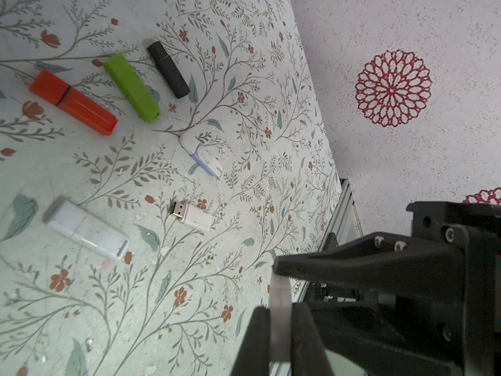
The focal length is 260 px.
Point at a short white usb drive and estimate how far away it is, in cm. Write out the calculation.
Pixel: (191, 214)
Edges: (173, 206), (211, 225)
Size in the image = √((211 − 173)² + (225 − 206)²) = 42 px
True size ≈ 4.4 cm
Depth = focal length × true size / size in the image = 260 × 4.4 / 42 = 27.2 cm
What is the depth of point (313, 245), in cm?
51.3
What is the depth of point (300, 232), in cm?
47.4
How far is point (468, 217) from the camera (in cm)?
13.0
